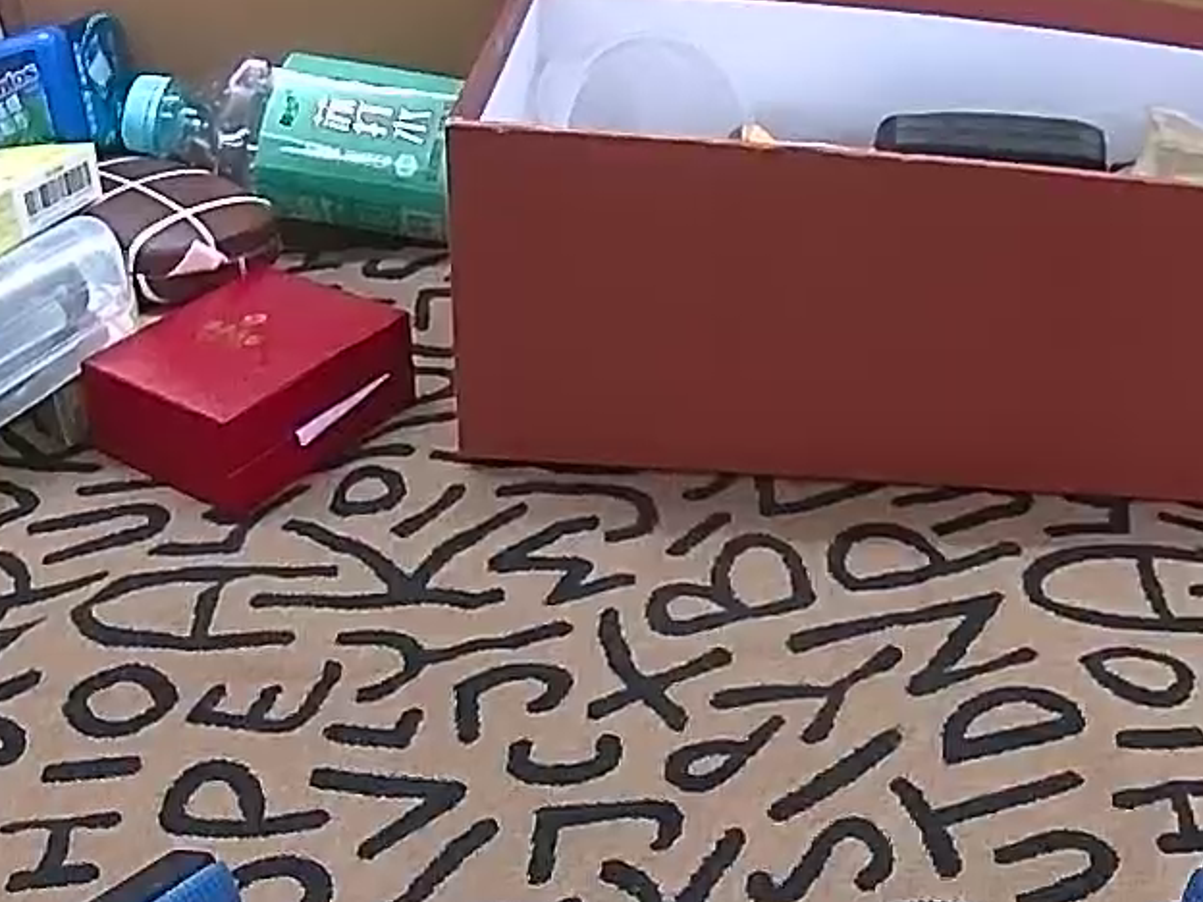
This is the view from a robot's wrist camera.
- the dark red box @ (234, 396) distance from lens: 398 millimeters
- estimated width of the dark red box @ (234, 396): 96 millimeters
